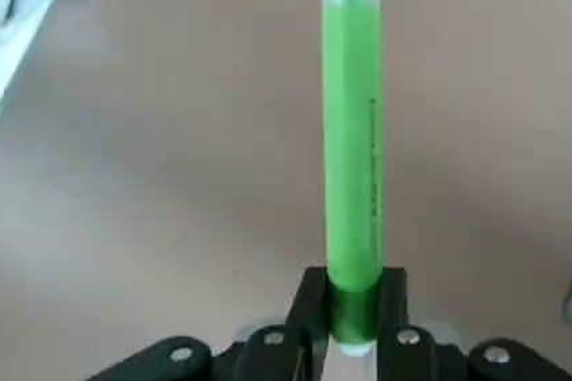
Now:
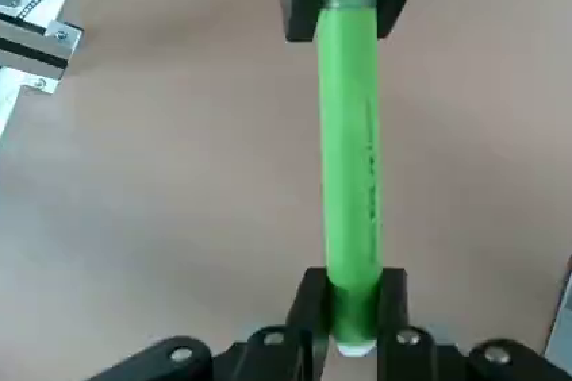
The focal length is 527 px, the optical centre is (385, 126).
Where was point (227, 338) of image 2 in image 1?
[261, 255]
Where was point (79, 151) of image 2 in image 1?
[115, 60]
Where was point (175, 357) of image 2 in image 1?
on the gripper
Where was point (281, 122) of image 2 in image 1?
hidden
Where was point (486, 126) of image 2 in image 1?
[531, 59]
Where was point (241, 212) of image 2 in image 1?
[282, 130]
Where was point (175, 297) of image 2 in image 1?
[209, 212]
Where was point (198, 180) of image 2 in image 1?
[239, 95]
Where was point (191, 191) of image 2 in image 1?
[231, 106]
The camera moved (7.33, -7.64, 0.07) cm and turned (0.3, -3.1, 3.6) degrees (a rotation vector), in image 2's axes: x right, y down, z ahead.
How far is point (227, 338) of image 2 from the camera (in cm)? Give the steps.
In image 1: (261, 255)
Lens distortion: small
Without the rotation = (261, 255) rotated by (-0.3, 3.1, -3.6) degrees = (299, 263)
Shift in y = 263 - 338 = -75 px
Pixels from centre = 263 - 126 = 137 px
Depth = (focal length * move down - pixels from centre * move ahead) / shift = (527 * (-7.64) - 137 * 0.07) / (-75) = (-4026.28 - 9.59) / (-75) = -4035.87 / (-75) = 53.8 cm
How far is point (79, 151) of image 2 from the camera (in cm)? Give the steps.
In image 1: (115, 60)
Lens distortion: small
Without the rotation = (115, 60) rotated by (-0.3, 3.1, -3.6) degrees = (147, 80)
Shift in y = 80 - 151 = -71 px
Pixels from centre = 80 - 126 = -46 px
Depth = (focal length * move down - pixels from centre * move ahead) / shift = (527 * (-7.64) - (-46) * 0.07) / (-71) = (-4026.28 - (-3.22)) / (-71) = -4023.06 / (-71) = 56.7 cm
